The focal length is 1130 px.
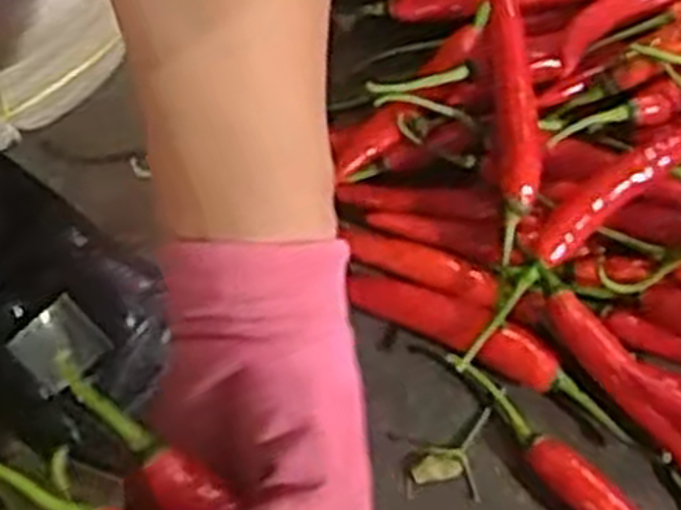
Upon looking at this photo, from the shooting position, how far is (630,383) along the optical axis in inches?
19.36

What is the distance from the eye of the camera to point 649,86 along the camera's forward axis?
530 mm

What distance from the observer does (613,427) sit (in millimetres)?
510

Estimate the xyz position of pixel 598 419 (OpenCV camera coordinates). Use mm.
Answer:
(119, 76, 512)

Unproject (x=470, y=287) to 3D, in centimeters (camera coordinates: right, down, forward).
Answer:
(6.2, 1.5, 52.7)

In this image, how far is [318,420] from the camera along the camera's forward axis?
0.35 m

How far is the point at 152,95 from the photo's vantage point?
0.37 metres

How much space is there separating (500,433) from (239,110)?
0.23m

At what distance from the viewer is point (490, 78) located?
0.54 metres

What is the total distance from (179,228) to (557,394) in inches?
8.68

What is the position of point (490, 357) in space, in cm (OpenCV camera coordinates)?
(7.0, 4.8, 51.8)

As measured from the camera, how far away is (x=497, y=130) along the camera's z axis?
52.8 cm

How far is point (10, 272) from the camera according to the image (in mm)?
467

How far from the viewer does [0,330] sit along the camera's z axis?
48.3 cm
